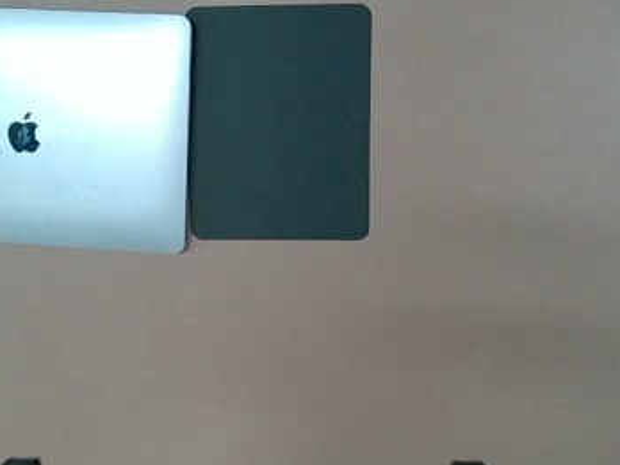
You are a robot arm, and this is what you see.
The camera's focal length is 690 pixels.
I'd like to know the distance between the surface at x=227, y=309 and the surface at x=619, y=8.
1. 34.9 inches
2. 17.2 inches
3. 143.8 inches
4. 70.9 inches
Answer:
2
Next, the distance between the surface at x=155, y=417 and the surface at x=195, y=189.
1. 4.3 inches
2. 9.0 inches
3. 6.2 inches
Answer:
2
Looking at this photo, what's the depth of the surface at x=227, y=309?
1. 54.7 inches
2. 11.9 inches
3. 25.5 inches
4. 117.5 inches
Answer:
3
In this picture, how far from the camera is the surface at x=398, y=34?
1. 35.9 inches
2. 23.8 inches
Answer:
2
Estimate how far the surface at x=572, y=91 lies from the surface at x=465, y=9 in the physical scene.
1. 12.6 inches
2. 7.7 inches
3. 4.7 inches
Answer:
3
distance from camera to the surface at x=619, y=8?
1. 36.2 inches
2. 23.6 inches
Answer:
2
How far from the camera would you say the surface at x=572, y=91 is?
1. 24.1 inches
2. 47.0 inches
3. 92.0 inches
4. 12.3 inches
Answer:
1
